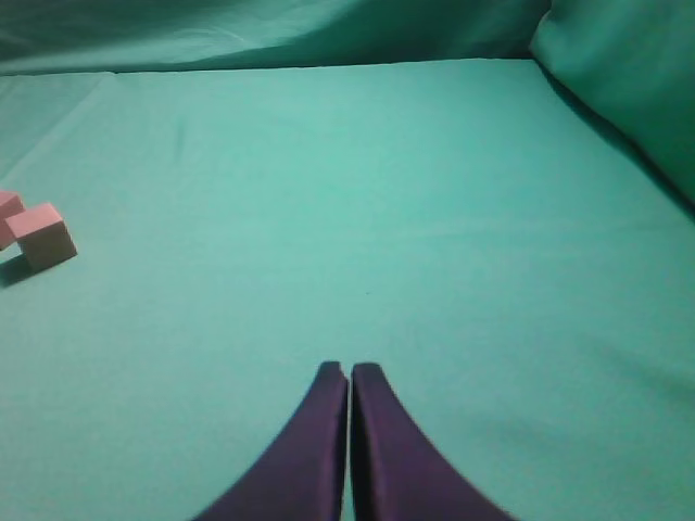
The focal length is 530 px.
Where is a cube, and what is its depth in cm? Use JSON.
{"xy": [39, 230], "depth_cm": 34.7}
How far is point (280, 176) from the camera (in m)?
0.433
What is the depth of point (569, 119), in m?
0.487
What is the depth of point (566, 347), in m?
0.281
